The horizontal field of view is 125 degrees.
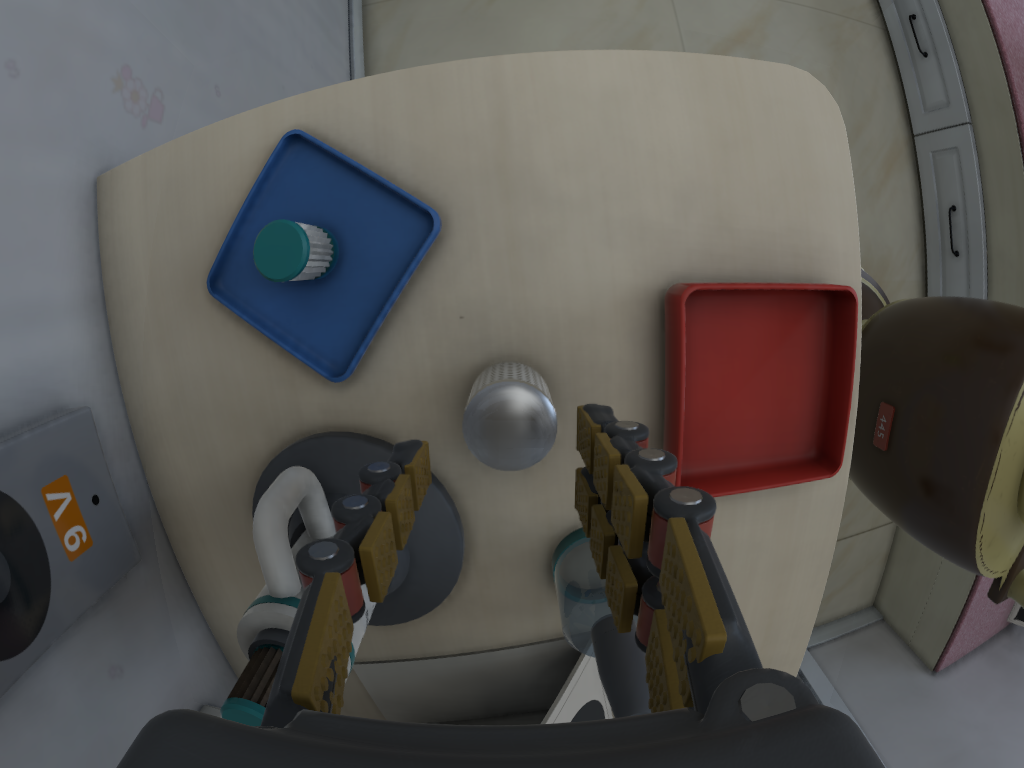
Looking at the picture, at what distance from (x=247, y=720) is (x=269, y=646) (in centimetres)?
3.8

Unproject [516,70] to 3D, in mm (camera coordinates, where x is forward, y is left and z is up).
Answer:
(221, -2, 174)

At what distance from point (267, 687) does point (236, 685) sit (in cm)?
1.7

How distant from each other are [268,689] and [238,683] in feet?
0.048

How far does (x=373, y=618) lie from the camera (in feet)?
0.934

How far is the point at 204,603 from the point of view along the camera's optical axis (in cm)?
30.4

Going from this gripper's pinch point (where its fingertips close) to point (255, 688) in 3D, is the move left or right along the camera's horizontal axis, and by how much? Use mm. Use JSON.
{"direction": "left", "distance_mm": 97}

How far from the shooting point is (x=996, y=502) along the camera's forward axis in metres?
0.313

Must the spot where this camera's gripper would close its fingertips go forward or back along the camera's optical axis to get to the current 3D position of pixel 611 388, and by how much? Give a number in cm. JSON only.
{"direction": "forward", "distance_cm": 9.8}

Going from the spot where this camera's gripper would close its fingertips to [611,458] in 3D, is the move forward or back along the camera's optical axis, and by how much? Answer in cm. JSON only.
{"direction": "back", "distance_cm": 3.6}

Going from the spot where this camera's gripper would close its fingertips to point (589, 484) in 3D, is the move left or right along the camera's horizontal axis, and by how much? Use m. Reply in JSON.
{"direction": "right", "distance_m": 0.032}

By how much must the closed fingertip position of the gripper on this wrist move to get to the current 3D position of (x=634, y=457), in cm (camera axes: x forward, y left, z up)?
(-4.0, -3.7, 1.5)

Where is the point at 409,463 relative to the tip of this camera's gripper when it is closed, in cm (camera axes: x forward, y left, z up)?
(-0.6, 3.2, 0.7)

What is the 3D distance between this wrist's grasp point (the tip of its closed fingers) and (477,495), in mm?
118

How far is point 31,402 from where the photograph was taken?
0.176 meters

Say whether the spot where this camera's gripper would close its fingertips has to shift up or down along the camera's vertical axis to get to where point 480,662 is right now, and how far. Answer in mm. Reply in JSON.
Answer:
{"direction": "down", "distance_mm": 173}

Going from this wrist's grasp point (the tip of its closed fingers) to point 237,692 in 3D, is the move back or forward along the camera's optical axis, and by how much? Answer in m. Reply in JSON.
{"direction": "back", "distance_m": 0.031}

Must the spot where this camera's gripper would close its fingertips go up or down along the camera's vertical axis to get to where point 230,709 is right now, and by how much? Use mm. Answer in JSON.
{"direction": "down", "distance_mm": 88}

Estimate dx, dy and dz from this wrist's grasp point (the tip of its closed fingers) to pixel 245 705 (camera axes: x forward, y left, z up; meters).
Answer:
(-0.039, 0.096, -0.085)

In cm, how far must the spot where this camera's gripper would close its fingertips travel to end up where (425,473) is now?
3.0
